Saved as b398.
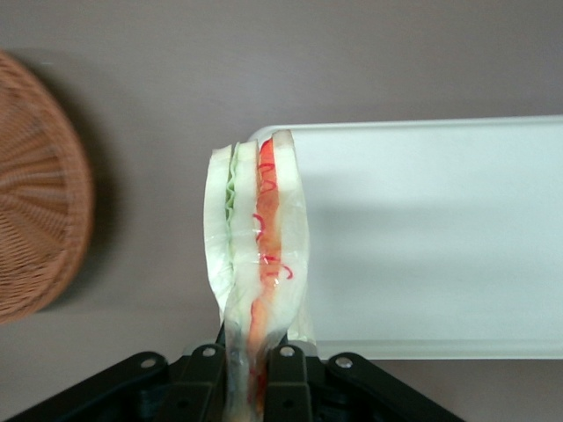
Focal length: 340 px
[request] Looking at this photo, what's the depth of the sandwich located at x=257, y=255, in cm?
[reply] Its depth is about 14.8 cm.
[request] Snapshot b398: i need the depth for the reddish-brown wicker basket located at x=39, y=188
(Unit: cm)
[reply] Around 36.4 cm.
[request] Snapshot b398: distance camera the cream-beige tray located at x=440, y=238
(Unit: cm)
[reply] It's 36.9 cm away.
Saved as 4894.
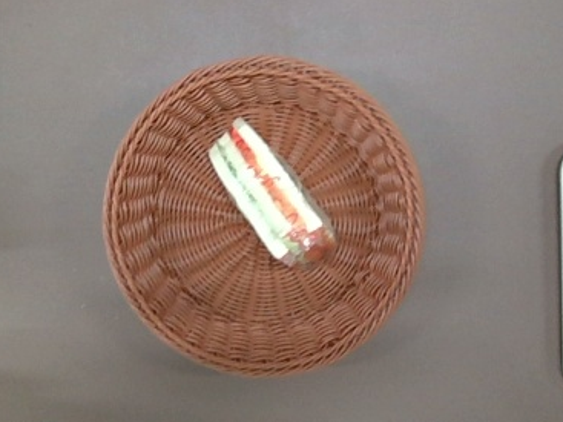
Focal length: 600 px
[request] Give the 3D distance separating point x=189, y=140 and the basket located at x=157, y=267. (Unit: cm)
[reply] It comes to 12.8 cm.
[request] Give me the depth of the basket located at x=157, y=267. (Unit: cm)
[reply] The camera is 58.5 cm from the basket located at x=157, y=267.
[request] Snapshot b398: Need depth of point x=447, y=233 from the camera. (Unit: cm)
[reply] 36.8 cm from the camera.
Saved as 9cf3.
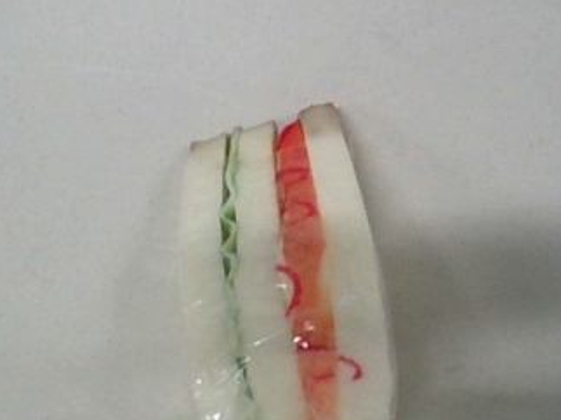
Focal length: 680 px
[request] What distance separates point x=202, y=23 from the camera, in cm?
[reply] Roughly 21.0 cm from the viewpoint.
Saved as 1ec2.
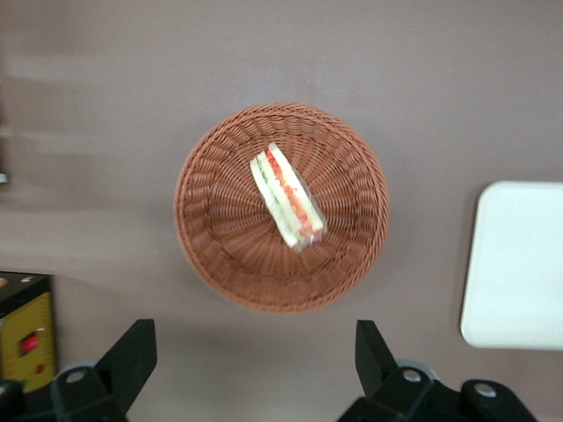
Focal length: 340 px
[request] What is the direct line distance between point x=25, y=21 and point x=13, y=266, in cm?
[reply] Close to 36.7 cm.
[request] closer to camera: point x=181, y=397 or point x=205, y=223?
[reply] point x=205, y=223
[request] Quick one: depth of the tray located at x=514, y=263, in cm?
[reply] Estimated at 53.0 cm.
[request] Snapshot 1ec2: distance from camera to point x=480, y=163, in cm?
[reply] It's about 50.2 cm away.
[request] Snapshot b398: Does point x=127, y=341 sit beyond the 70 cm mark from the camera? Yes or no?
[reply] no
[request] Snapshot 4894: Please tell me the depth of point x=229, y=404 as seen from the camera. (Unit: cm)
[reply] It's 61.8 cm away.
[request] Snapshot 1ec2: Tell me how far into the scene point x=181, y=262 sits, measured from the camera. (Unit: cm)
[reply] Its depth is about 54.0 cm.
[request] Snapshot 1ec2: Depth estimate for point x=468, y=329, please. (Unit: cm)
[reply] Depth: 55.1 cm.
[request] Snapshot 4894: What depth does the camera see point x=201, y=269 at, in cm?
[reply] Estimated at 59.3 cm.
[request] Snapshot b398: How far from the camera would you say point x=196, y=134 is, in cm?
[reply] About 36.1 cm.
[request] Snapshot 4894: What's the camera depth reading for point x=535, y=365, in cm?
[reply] Looks like 61.1 cm.
